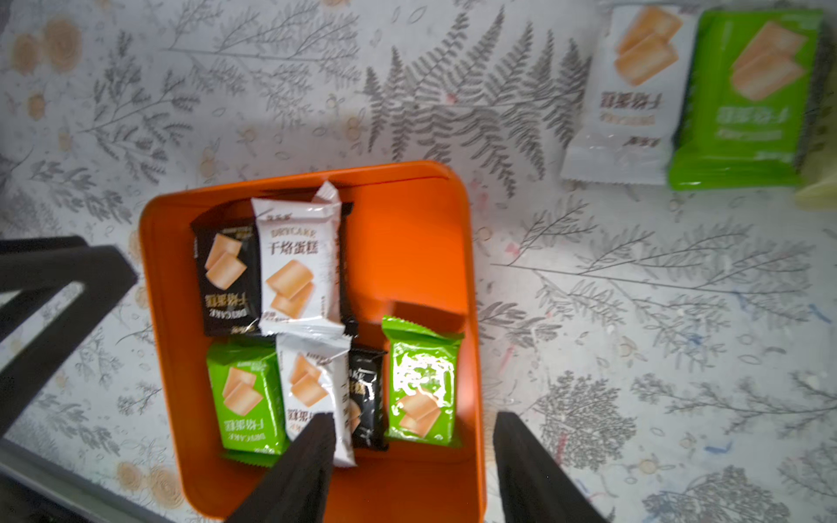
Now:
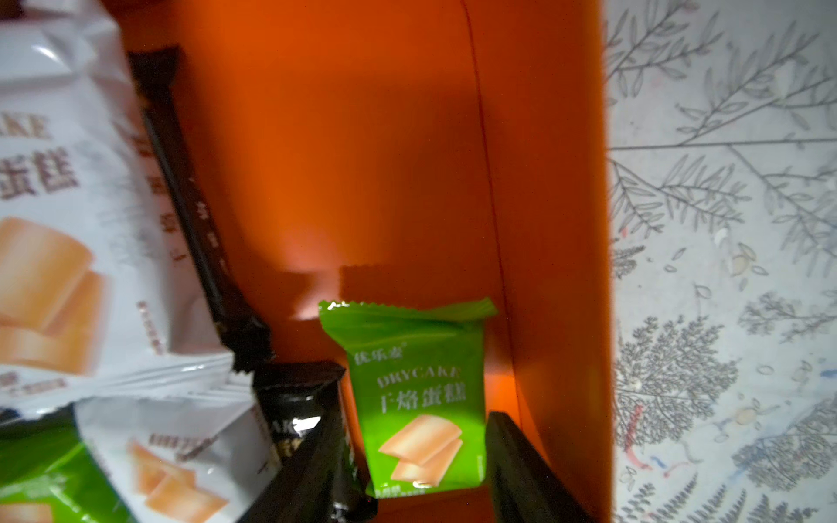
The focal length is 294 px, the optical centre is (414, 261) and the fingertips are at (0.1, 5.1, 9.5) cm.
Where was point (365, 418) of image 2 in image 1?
[392, 383]
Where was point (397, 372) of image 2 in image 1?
[412, 359]
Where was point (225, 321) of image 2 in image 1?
[342, 314]
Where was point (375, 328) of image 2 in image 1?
[404, 333]
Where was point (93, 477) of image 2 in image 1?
[274, 369]
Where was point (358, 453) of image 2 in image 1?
[384, 405]
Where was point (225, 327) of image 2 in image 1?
[342, 317]
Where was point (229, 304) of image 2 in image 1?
[345, 307]
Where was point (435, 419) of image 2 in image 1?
[428, 391]
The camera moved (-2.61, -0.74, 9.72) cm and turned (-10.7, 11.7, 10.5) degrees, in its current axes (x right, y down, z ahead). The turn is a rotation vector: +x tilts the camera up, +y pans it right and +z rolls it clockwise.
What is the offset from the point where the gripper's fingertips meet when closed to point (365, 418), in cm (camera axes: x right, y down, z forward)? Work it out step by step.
In image 1: (392, 383)
Lens distortion: small
With the camera's turn undone = (392, 383) rotated by (10.7, -11.7, -10.5) degrees = (351, 332)
Shift in y = 332 - 418 = -86 px
Pixels from centre = 332 - 261 = 71 px
Depth = (focal length * move down - pixels from centre * move ahead) / shift = (294 * (-0.74) - 71 * 9.72) / (-86) = (-217.56 - 690.12) / (-86) = -907.68 / (-86) = 10.6 cm
Right of the camera ≈ -1.8 cm
Down from the camera ≈ 5.3 cm
Offset = (right, down, depth) - fingertips = (-1.8, 5.3, 10.6) - (0.1, 5.1, 9.5) = (-1.9, 0.2, 1.1) cm
Would closing now pinch that exact spot? maybe
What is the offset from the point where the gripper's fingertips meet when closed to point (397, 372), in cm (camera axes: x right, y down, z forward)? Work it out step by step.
In image 1: (412, 359)
Lens distortion: small, but non-square pixels can throw off triangulation
Estimated depth ≈ 9.2 cm
Right of the camera ≈ -0.5 cm
Down from the camera ≈ 3.3 cm
Offset = (right, down, depth) - fingertips = (-0.5, 3.3, 9.2) - (0.1, 5.1, 9.5) = (-0.6, -1.8, -0.3) cm
Would closing now pinch that exact spot? maybe
